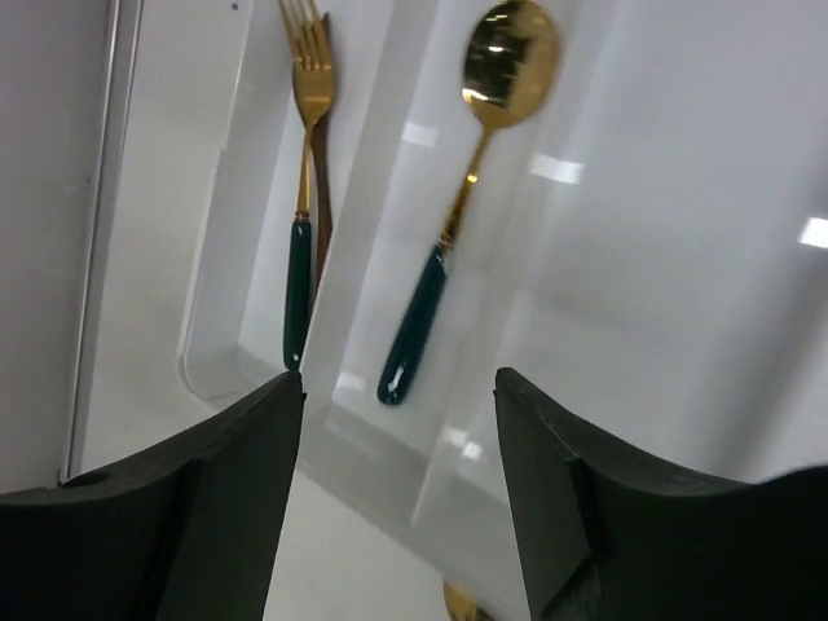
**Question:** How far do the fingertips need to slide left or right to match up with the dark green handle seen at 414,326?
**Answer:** 5 mm to the right

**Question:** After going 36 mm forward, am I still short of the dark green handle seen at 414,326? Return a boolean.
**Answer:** true

